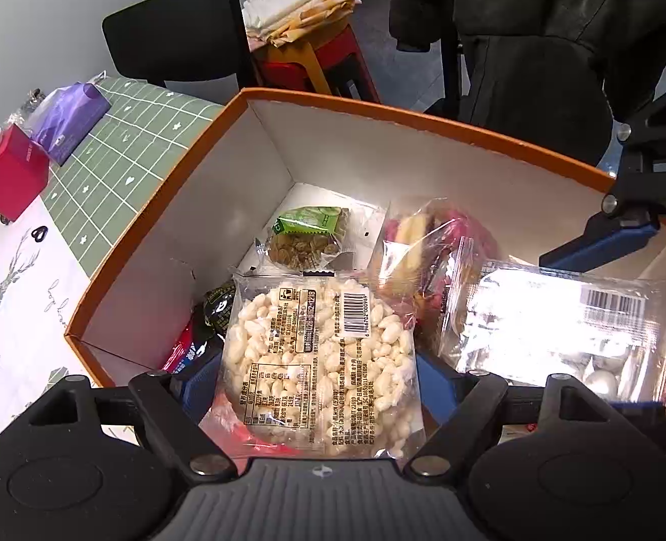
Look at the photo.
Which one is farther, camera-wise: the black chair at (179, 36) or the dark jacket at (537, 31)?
the black chair
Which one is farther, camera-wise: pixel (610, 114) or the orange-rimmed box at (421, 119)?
pixel (610, 114)
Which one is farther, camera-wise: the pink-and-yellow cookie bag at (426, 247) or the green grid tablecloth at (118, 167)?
the green grid tablecloth
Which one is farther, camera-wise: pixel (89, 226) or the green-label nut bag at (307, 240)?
pixel (89, 226)
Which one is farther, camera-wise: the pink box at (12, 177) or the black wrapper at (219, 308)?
the pink box
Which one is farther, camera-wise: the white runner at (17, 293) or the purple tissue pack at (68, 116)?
the purple tissue pack
